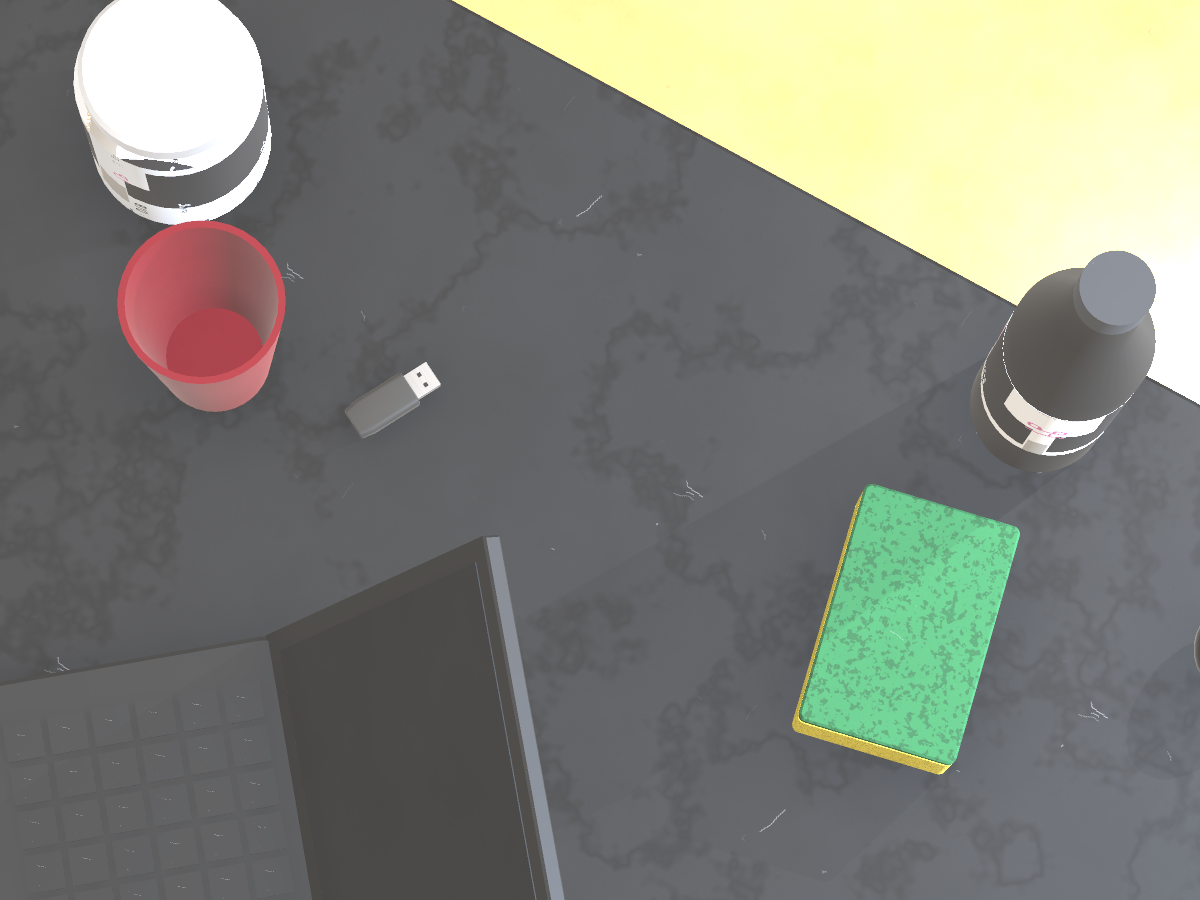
(1) Depth of the plug seen at (391, 400) from the viewer? Answer in feet. Format: JSON
Solution: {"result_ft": 6.2}
(2) How much distance separates the camera from the bottle seen at (1066, 363)? Answer in feet. Format: JSON
Solution: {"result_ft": 5.7}
(3) quick check: the point at (942, 808) or the point at (1013, 297) closer to cam? Format: JSON
Solution: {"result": "point at (942, 808)"}
(4) How far is the cup seen at (203, 312) from where the picture was taken? Answer in feet. Format: JSON
Solution: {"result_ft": 6.2}
(5) Say how far the plug seen at (391, 400) is from the sponge seen at (906, 629). Answer in feet. Format: JSON
Solution: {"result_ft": 0.8}
(6) Distance from the cup seen at (203, 312) to the point at (59, 70)? Answer in feet. Format: JSON
Solution: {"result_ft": 0.4}
(7) If I'm looking through this camera, how far away is the sponge seen at (906, 629)? Answer in feet. Format: JSON
Solution: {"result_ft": 6.0}
(8) I need to know: is the point at (218, 415) over 9 feet from the camera? Format: JSON
Solution: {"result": false}
